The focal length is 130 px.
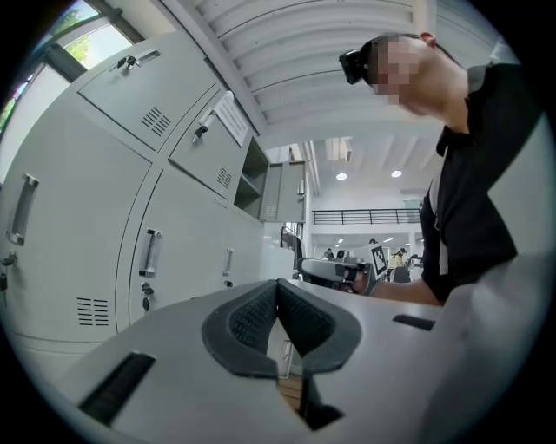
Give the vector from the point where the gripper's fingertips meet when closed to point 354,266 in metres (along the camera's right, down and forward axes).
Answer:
(0.133, 0.033, 0.102)

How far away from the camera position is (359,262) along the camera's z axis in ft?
0.715

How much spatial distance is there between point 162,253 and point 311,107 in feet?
6.403

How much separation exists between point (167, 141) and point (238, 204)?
64.7 cm

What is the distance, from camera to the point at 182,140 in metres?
0.294

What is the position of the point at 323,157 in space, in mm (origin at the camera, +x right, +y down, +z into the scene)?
(1750, -2343, 4495)

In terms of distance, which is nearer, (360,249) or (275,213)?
(360,249)

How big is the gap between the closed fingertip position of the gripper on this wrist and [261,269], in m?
0.683

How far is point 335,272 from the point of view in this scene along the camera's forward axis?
0.654 feet

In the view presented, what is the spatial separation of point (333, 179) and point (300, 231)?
2.824 m

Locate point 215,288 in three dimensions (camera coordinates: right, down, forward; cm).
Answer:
(-22.1, 24.7, 41.1)

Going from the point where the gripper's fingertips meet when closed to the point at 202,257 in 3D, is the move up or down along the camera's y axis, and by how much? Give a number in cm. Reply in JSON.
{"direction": "down", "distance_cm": 6.7}

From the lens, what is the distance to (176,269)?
289 millimetres

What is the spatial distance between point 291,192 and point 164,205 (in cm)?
62.9

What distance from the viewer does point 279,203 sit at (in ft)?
2.494

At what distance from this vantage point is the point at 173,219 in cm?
29.1

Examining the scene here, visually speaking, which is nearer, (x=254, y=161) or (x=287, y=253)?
(x=254, y=161)

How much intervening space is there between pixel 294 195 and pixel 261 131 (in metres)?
1.342

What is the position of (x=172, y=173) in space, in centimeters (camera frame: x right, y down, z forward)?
(-27.7, -12.2, 28.4)

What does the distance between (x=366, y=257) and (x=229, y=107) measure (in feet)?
2.368

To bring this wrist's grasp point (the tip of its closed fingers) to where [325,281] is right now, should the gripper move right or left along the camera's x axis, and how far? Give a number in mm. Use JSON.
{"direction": "right", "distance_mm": 73}

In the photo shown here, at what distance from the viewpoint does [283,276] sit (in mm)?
932

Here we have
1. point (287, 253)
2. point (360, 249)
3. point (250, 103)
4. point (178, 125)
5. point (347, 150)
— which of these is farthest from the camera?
point (347, 150)

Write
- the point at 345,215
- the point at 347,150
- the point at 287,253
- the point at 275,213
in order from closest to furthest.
1. the point at 275,213
2. the point at 287,253
3. the point at 347,150
4. the point at 345,215

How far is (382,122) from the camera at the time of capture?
3.385 feet

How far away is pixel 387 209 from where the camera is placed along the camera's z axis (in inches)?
196.16
